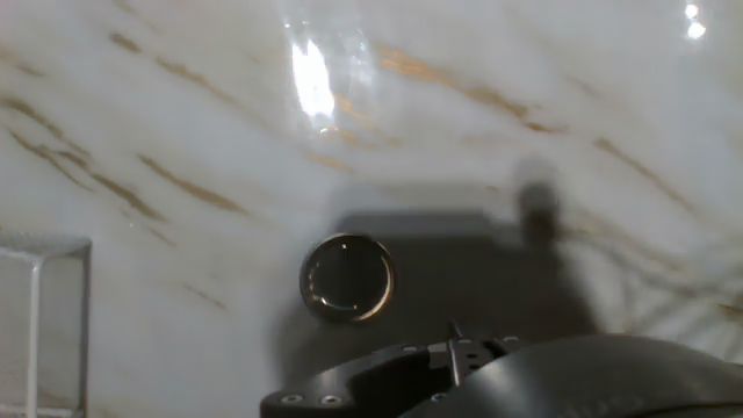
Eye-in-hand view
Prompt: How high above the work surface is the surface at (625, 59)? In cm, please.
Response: Roughly 0.0 cm.

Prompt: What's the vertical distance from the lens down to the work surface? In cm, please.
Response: Roughly 33.3 cm.

